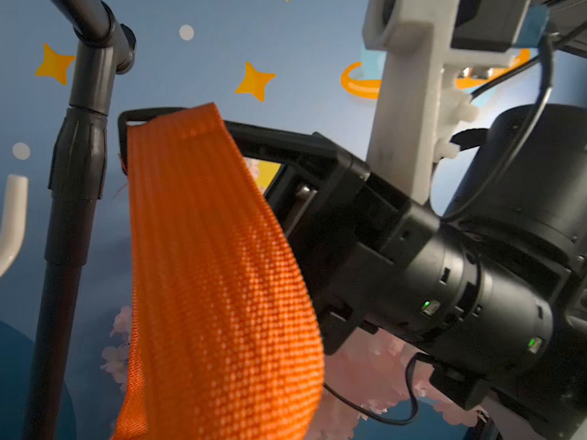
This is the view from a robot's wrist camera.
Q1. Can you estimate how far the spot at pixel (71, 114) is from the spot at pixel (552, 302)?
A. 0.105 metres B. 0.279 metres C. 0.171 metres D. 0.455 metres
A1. B

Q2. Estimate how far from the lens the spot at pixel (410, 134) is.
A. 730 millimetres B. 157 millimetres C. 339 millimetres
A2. B

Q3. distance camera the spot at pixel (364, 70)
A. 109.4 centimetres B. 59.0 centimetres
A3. B

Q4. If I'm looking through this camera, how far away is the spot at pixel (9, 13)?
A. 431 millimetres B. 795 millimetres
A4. A

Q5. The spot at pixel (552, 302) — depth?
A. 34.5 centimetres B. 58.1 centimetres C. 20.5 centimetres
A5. C

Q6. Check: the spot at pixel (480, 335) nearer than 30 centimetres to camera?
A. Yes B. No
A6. A

